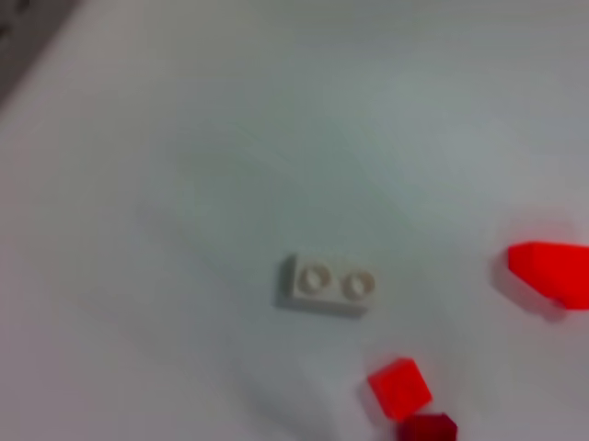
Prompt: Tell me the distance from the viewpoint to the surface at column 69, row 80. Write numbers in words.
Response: Nineteen centimetres

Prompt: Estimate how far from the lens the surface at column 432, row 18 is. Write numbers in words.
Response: Twenty-three centimetres

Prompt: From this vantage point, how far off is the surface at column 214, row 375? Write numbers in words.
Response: Nineteen centimetres

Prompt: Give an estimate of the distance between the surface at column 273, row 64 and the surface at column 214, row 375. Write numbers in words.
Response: Eleven centimetres

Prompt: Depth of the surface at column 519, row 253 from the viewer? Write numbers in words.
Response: Twenty-one centimetres

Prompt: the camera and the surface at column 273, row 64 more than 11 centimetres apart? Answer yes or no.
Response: Yes

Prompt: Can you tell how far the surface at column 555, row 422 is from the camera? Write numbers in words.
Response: Twenty-one centimetres

